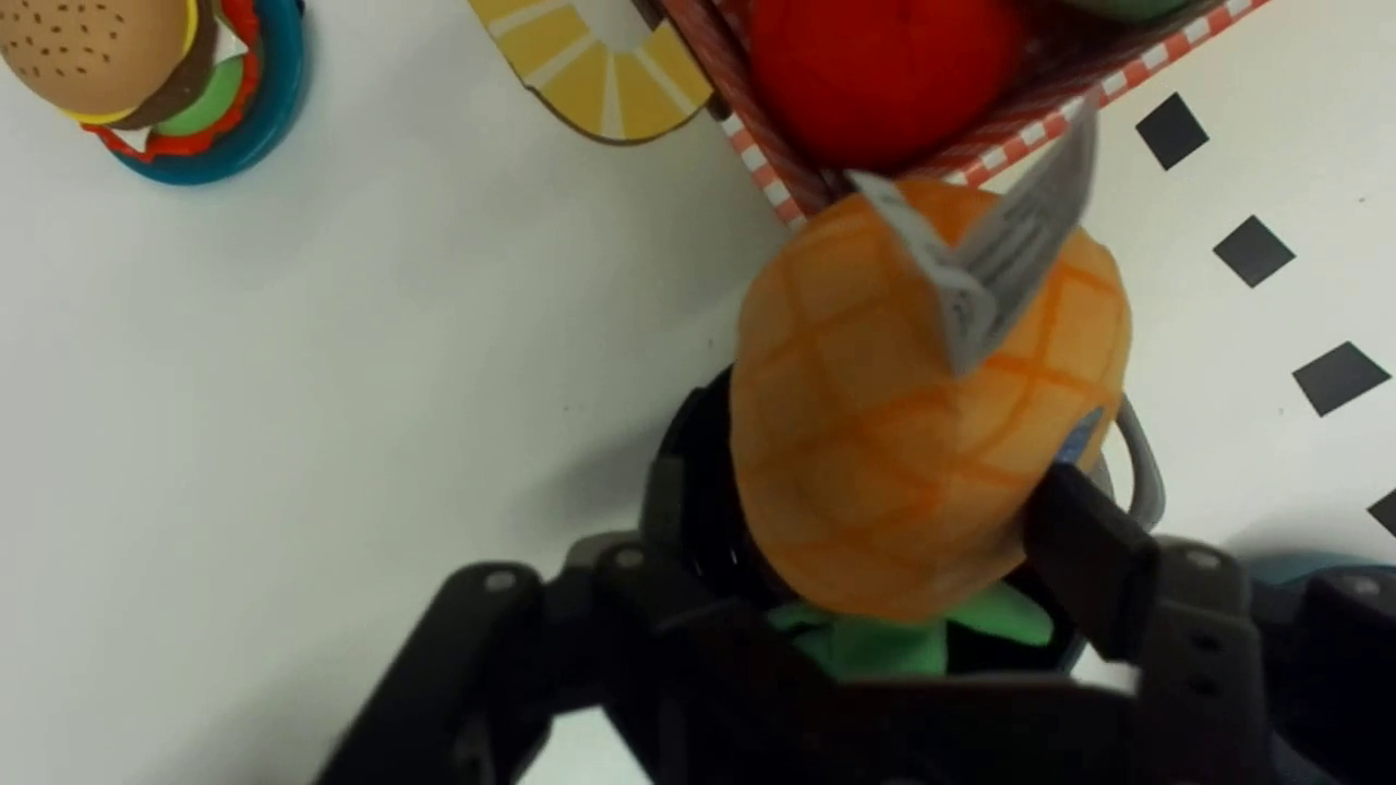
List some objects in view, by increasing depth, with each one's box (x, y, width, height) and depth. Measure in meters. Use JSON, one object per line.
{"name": "red plush toy", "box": [749, 0, 276, 170], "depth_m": 0.219}
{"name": "red checkered basket", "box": [660, 0, 608, 228], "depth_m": 0.232}
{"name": "toy hamburger", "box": [0, 0, 303, 184], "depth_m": 0.278}
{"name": "blue plate", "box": [113, 0, 192, 185], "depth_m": 0.302}

